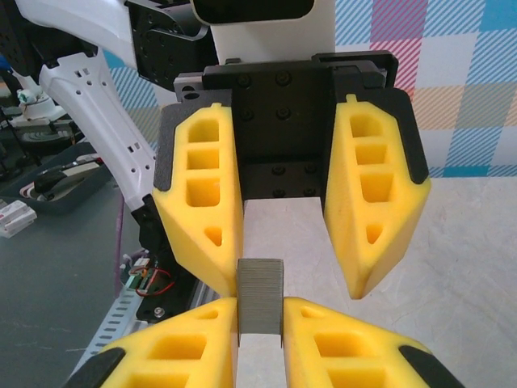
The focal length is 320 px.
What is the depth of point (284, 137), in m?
0.14
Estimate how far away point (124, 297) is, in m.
0.47
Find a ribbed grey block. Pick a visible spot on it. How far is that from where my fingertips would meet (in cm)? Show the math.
Where the fingertips would meet: pixel (259, 314), depth: about 9.3 cm
Ribbed grey block: pixel (259, 275), depth: about 8.9 cm
Forward = object depth - fingertip depth = 8.9 - 9.3 = -0.4 cm
Right of the fingertips: about 0.0 cm
Down from the fingertips: about -1.3 cm
Distance = sqrt(forward^2 + right^2 + down^2) = sqrt((-0.4)^2 + 0.0^2 + (-1.3)^2) = 1.4 cm
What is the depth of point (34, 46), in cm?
33.9
